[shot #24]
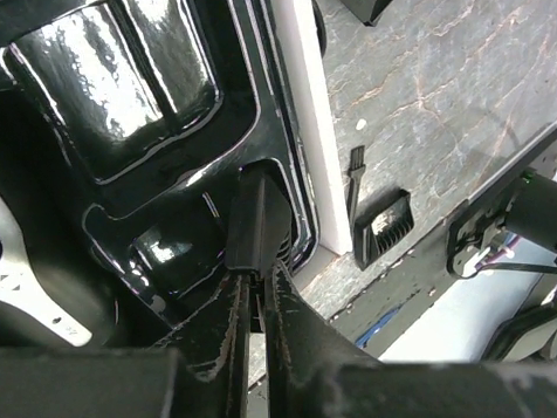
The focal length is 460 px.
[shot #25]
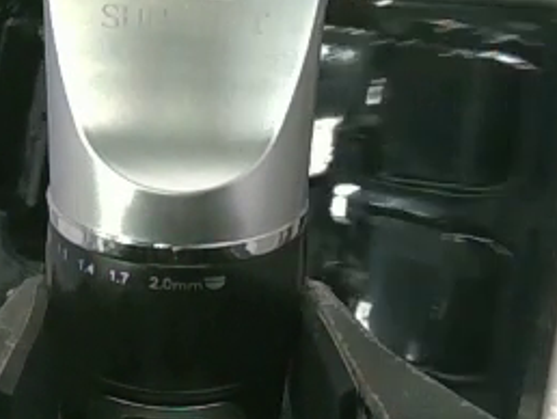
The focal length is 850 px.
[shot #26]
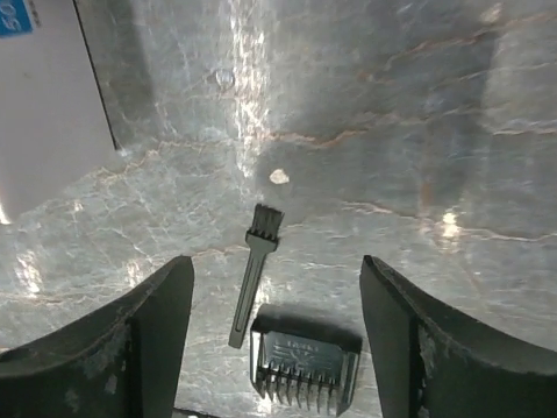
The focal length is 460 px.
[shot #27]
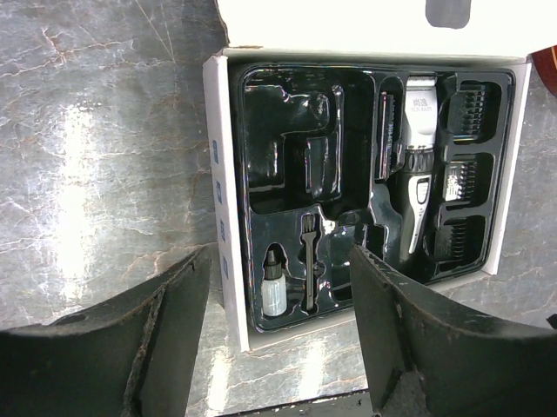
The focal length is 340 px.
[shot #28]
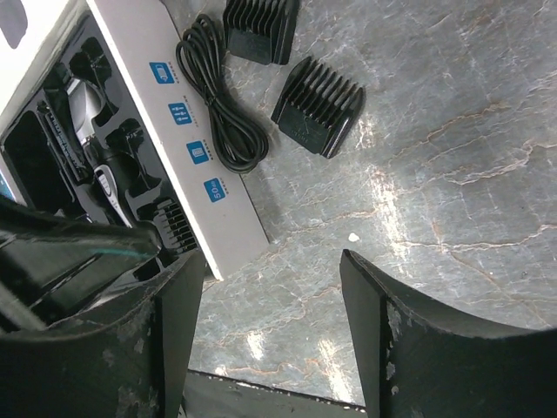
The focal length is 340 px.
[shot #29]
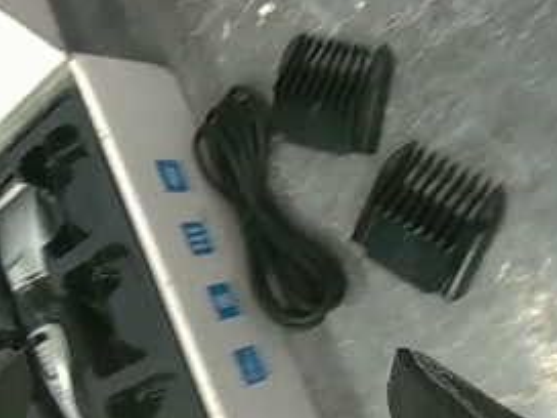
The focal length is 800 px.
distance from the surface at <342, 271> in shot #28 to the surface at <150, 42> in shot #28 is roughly 20 cm
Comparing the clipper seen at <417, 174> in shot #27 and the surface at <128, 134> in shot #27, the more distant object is the clipper seen at <417, 174> in shot #27.
